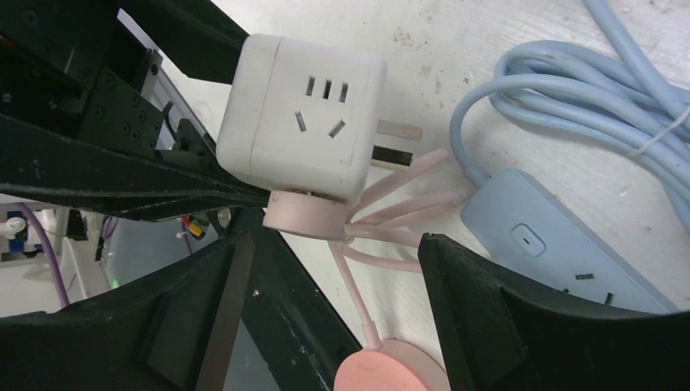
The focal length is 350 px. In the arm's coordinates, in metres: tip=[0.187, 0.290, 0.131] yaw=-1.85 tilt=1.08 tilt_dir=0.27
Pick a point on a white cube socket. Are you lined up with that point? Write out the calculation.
White cube socket: at (298, 128)
Where the gripper would land, going straight down: (335, 238)
Error right in the image: about 0.006 m, ignoring height (the point only appears left of the landing spot because of the viewpoint)
Error up in the image: about 0.042 m
Image right, in the arm's axes = (cos(yaw), sin(yaw)) = (cos(-1.85), sin(-1.85)) = (-0.276, -0.961)
Image up, in the arm's axes = (-sin(yaw), cos(yaw)) = (0.961, -0.276)
Move = error right * image right + error up * image up = 0.006 * (-0.276, -0.961) + 0.042 * (0.961, -0.276) = (0.039, -0.017) m
Target = tip + move = (0.187, 0.290) + (0.039, -0.017) = (0.226, 0.273) m
Length of the move = sqrt(0.039^2 + (-0.017)^2) = 0.043 m
Lined up (within 0.02 m)? 0.043 >= 0.02, so no
